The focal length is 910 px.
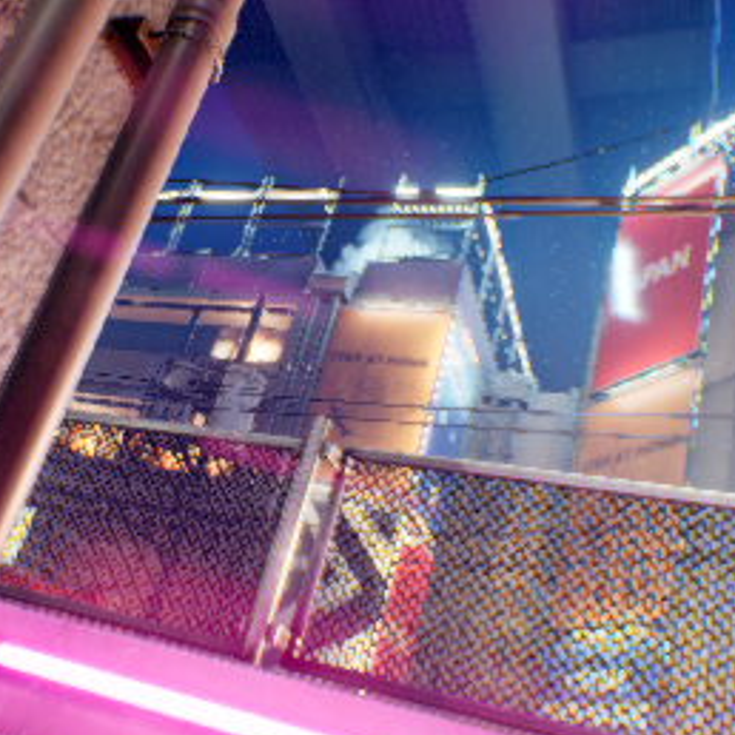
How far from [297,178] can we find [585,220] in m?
12.6

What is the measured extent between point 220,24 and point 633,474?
14022 mm

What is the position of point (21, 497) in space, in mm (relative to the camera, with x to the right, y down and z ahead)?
(-979, 365, 2450)

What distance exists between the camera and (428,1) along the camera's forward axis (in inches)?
1239

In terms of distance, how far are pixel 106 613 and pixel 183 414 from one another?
11.5 meters

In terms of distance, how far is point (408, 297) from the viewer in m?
21.2

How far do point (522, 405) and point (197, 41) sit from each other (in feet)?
66.5

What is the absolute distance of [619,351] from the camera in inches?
707

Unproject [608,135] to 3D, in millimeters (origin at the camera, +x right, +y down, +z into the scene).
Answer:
(8592, -8521, 35176)

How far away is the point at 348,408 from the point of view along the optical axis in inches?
782

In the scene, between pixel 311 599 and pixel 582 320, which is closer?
pixel 311 599

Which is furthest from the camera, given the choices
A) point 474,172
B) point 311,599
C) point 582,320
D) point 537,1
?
point 582,320

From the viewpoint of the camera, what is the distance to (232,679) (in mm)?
3729

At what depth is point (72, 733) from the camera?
3.78 meters

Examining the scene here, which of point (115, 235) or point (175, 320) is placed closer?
point (115, 235)

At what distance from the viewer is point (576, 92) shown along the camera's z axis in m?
33.1

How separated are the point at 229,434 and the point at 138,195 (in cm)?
230

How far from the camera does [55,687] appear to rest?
12.8 ft

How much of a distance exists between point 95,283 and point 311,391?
17881mm

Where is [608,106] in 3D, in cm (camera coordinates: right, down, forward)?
(829, -924, 3398)

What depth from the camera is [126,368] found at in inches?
882

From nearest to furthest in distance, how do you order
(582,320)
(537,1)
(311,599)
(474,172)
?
(311,599) < (537,1) < (474,172) < (582,320)

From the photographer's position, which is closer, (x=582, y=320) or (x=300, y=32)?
(x=300, y=32)
